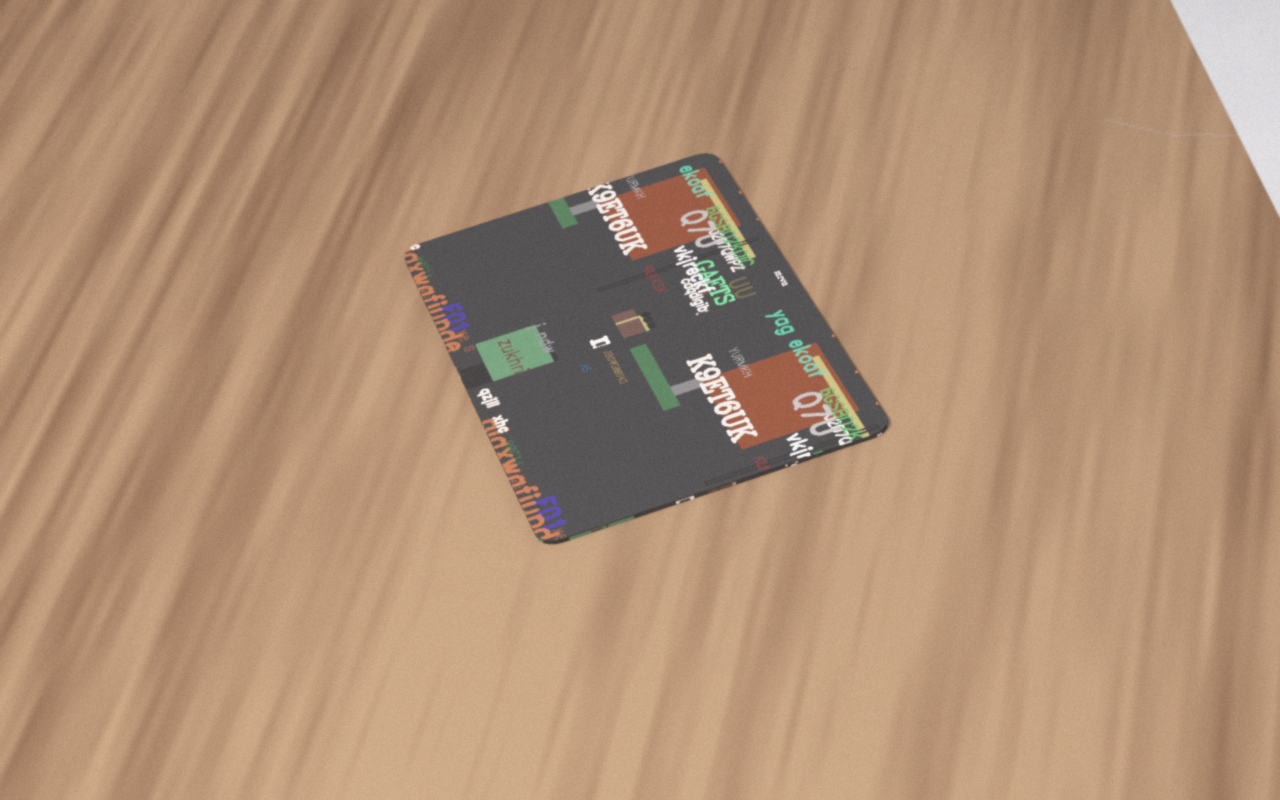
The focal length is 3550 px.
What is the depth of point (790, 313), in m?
0.539
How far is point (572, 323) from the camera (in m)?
0.548
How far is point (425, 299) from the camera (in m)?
0.561
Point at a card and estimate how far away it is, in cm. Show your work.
Position in the image: (639, 348)
Opposite edges: (470, 399), (803, 288)
Size in pixels = √((803 - 470)² + (399 - 288)²) = 351 px
Physical size ≈ 5.4 cm
Distance from the camera = focal length × physical size / size in pixels = 3550 × 5.4 / 351 = 54.6 cm
